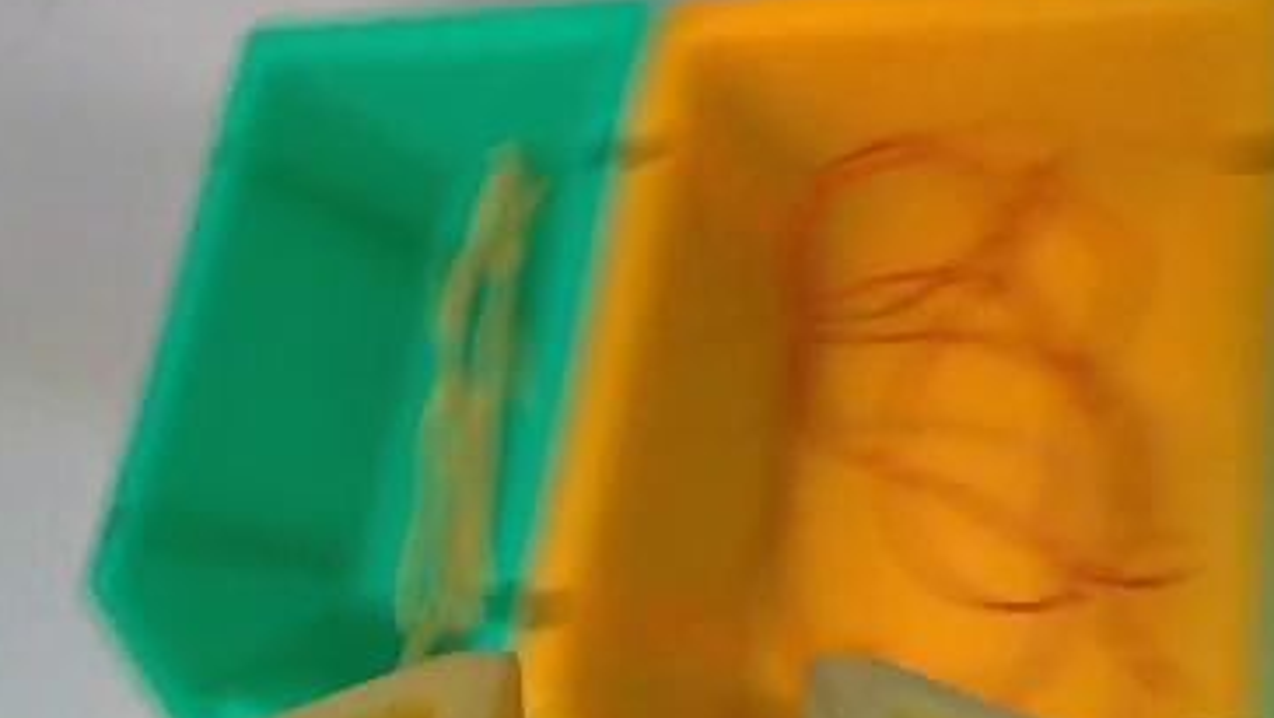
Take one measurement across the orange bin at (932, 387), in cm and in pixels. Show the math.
Real size: about 12.0 cm
Opposite edges: (570, 441), (1272, 469)
Size in pixels = sqrt((1272 - 570)^2 + (469 - 441)^2) = 703 px
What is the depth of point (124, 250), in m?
0.464
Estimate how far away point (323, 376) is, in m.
0.381
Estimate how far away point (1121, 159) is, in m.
0.276
